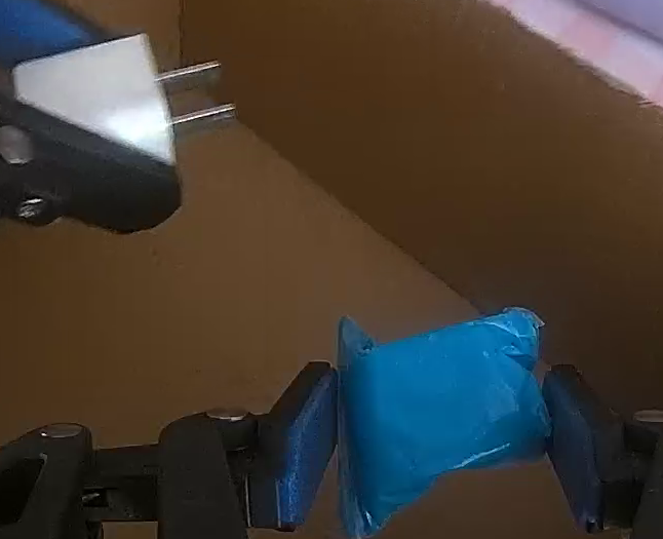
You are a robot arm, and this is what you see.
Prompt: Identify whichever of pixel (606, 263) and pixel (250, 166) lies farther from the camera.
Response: Pixel (250, 166).

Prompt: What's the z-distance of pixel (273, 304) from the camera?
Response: Approximately 24.7 cm.

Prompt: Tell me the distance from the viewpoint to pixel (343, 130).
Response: Approximately 23.9 cm.

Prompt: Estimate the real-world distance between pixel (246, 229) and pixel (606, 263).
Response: Approximately 12.2 cm.

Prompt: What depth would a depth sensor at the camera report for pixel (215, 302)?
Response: Approximately 24.6 cm.

